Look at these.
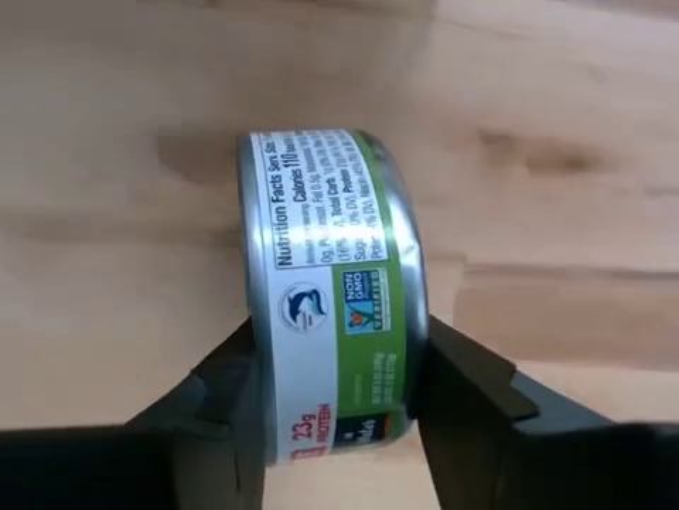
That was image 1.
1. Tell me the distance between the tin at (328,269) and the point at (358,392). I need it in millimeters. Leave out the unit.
26
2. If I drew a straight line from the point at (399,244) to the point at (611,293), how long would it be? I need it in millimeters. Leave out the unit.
145
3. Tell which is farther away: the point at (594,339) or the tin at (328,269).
point at (594,339)
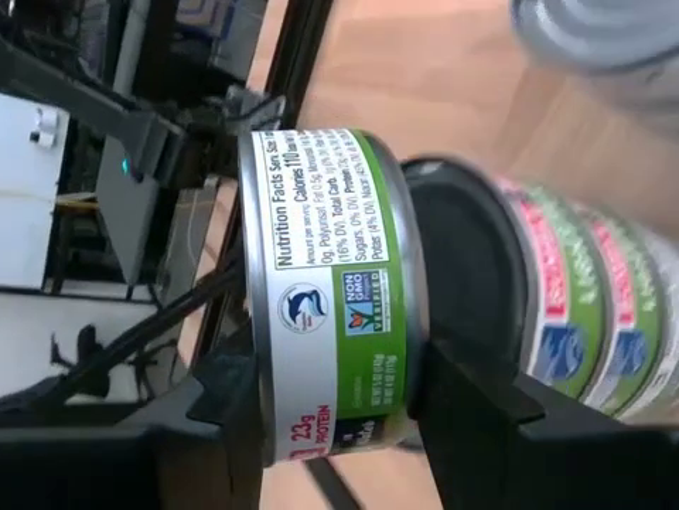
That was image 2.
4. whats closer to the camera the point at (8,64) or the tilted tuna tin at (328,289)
tilted tuna tin at (328,289)
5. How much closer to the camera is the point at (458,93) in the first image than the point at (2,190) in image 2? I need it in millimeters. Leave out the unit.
2243
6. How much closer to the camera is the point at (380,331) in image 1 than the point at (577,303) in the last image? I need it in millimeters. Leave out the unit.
27
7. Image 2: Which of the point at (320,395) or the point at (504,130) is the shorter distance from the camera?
point at (320,395)
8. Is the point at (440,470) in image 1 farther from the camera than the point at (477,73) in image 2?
No.
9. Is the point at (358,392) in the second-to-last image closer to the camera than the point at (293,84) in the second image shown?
Yes.
